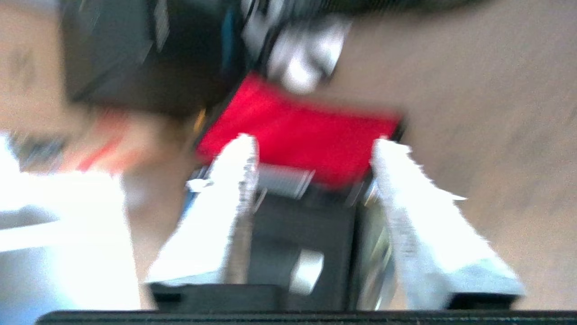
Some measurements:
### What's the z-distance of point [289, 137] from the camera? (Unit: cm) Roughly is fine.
48 cm.

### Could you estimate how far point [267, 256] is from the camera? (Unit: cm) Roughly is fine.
40 cm.

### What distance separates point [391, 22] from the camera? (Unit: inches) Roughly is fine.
18 in.

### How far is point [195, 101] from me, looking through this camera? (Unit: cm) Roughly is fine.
60 cm.

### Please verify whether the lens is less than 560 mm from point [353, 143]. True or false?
True.

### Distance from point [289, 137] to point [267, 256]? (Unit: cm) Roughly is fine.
19 cm.

